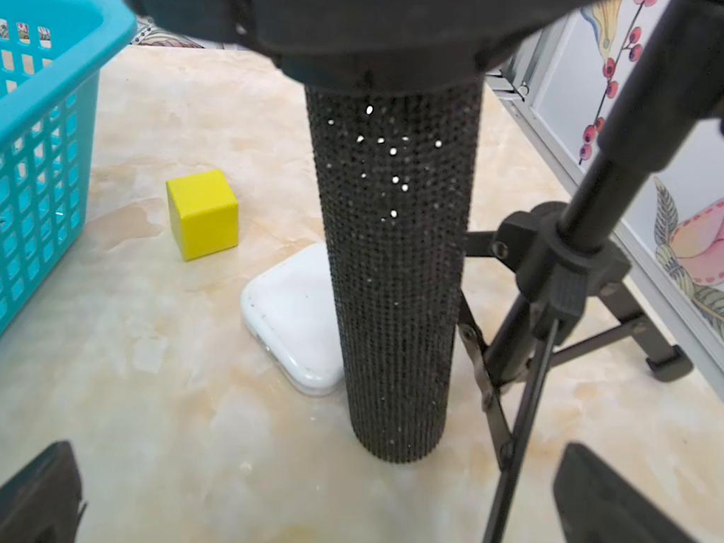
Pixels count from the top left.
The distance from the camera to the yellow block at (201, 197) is 23.5 cm.
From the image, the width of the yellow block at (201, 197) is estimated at 3.2 cm.
